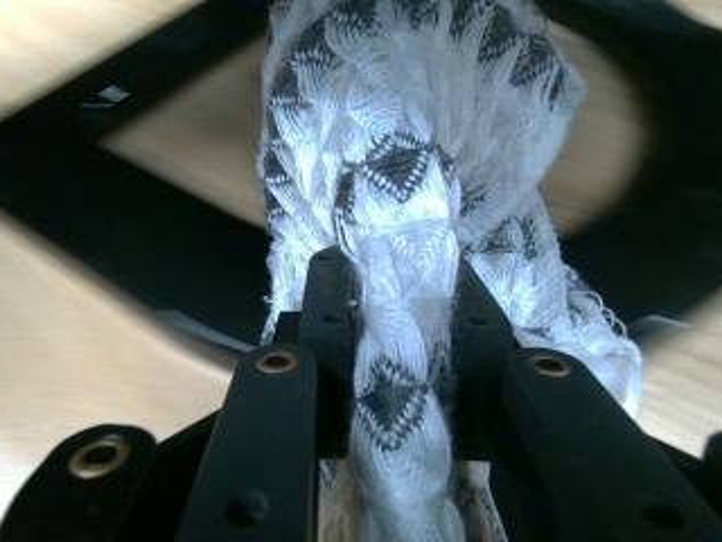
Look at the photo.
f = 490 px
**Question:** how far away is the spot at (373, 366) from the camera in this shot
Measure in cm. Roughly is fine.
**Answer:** ~7 centimetres

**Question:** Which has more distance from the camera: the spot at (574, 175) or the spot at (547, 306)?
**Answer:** the spot at (574, 175)

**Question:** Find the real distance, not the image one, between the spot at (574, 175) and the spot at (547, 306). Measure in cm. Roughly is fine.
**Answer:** ~9 centimetres

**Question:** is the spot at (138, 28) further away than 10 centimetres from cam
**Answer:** yes

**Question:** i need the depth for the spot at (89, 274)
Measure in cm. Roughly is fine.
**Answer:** ~14 centimetres

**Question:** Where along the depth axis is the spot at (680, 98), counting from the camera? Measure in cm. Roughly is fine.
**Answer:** ~20 centimetres

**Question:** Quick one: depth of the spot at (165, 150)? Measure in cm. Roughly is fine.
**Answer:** ~18 centimetres

